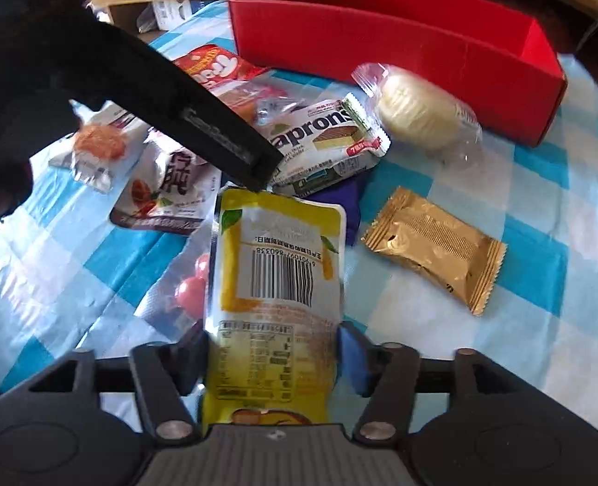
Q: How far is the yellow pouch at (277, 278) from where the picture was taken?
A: Approximately 0.136 metres.
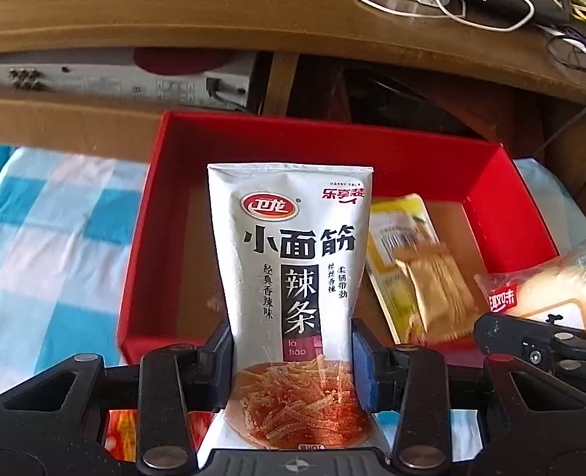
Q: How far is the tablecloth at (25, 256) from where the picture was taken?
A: Approximately 0.282 metres.
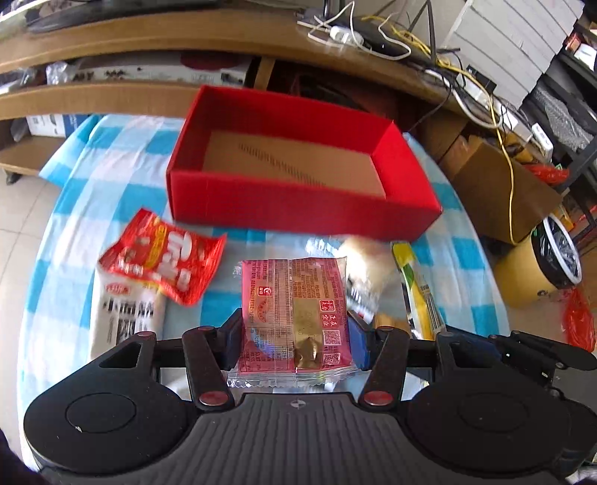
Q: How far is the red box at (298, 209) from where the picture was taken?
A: Approximately 0.269 metres.
